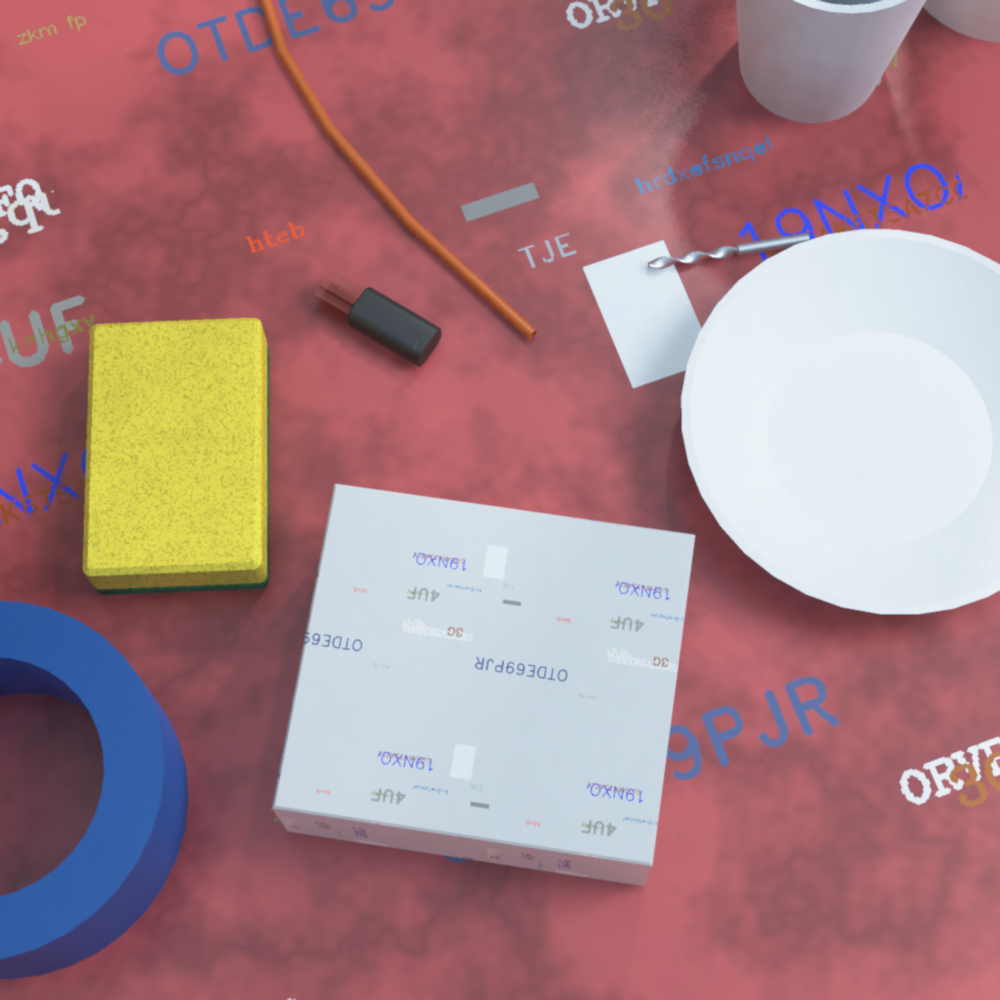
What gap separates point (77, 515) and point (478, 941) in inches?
7.96

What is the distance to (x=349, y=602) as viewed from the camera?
0.648 metres

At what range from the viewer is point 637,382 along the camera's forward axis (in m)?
0.718

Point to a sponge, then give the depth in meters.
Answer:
(177, 457), 0.684 meters

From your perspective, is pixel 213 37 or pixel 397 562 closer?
pixel 397 562

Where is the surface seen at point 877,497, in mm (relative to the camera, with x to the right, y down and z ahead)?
(130, -1, 698)

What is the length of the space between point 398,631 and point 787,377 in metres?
0.173

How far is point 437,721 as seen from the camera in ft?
2.082

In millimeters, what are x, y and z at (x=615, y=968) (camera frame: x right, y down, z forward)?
(37, 151, 651)

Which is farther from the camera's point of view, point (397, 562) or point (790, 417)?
point (790, 417)

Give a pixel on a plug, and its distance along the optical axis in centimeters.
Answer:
(379,318), 71.5 centimeters

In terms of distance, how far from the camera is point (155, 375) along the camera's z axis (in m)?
0.694

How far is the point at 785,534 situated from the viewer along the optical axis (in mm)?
686

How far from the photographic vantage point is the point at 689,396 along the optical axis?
69.2 centimetres

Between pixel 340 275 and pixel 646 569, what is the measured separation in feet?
0.536

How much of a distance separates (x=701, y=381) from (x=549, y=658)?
4.67 inches

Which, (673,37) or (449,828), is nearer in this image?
(449,828)

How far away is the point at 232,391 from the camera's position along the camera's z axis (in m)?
0.692

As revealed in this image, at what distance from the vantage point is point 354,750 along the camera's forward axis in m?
0.632
